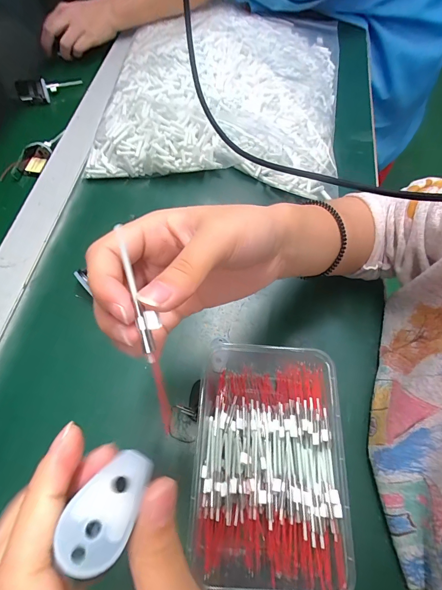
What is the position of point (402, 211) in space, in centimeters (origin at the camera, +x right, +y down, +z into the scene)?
(15.6, -7.2, 26.8)

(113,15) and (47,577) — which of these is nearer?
(47,577)

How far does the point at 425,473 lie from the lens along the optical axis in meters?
0.246

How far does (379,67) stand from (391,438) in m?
0.754

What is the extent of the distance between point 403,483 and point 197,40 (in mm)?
603

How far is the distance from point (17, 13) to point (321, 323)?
138.7 centimetres

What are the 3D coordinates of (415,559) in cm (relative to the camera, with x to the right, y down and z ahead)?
(15.0, 20.4, 24.6)

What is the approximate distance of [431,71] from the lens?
687 mm

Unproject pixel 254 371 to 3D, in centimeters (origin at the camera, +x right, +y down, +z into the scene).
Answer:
(3.4, 7.6, 31.4)

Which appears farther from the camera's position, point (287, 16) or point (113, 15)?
point (287, 16)

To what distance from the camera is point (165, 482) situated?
0.382ft

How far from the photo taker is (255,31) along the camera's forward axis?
49.8 centimetres

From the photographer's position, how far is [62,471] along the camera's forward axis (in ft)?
0.345

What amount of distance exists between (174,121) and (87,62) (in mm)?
257

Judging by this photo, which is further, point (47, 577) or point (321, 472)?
point (321, 472)

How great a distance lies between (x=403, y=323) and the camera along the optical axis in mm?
300

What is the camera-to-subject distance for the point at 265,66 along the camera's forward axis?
18.20 inches

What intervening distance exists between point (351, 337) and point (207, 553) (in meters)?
0.231

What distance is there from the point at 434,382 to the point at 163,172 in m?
0.370

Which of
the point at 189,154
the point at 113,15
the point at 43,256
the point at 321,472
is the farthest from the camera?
the point at 113,15

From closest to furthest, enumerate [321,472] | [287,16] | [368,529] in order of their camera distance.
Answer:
1. [321,472]
2. [368,529]
3. [287,16]

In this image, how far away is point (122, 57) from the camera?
0.496 meters

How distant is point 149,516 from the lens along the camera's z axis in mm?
110
